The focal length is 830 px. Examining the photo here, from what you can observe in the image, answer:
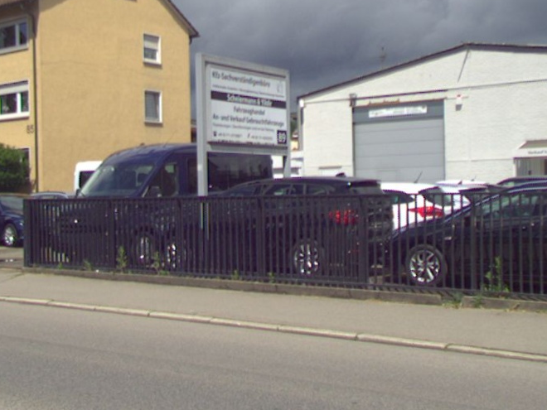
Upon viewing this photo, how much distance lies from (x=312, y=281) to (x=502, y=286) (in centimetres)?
258

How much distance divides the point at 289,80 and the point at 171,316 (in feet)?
22.4

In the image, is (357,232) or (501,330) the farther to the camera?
(357,232)

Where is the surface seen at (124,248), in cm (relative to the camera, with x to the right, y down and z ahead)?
(-253, 71, 1383)

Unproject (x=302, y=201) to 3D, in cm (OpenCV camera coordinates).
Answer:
(39, -5, 1205)

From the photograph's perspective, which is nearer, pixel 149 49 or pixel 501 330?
pixel 501 330

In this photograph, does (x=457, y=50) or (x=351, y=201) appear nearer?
(x=351, y=201)

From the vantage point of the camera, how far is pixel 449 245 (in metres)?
11.9

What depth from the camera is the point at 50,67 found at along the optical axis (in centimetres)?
3316

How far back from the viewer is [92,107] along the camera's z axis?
35112 millimetres

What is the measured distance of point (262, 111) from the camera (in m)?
15.1

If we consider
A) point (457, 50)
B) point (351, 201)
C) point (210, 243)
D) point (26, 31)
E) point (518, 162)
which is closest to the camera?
point (351, 201)

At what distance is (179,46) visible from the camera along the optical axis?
4013cm

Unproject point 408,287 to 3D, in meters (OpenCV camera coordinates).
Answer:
(1.75, 1.05, 11.11)

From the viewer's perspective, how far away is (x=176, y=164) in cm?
1684

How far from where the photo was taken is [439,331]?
358 inches

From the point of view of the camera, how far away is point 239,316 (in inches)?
406

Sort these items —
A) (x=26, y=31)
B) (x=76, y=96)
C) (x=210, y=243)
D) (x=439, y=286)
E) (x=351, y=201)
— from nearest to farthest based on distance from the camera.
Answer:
1. (x=439, y=286)
2. (x=351, y=201)
3. (x=210, y=243)
4. (x=76, y=96)
5. (x=26, y=31)

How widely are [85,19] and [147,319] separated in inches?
1057

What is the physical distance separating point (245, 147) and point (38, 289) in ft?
14.2

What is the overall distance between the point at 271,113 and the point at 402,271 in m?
4.62

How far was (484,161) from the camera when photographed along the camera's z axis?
31.8m

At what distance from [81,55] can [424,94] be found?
1430 centimetres
